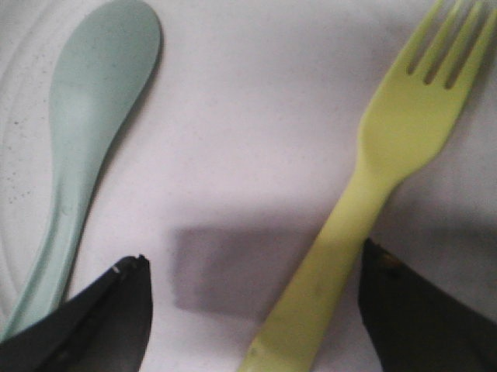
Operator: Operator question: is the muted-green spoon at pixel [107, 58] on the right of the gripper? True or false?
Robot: False
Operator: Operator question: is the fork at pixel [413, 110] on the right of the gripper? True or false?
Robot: True
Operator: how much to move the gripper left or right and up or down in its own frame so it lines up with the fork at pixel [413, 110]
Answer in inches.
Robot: 1.9 inches right, 1.9 inches up
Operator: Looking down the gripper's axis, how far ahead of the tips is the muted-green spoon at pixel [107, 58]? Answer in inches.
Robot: About 1.8 inches
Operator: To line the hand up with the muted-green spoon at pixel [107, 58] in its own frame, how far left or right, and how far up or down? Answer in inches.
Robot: 2.1 inches left, 2.4 inches up
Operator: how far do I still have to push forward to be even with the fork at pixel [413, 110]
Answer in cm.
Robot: About 2.2 centimeters
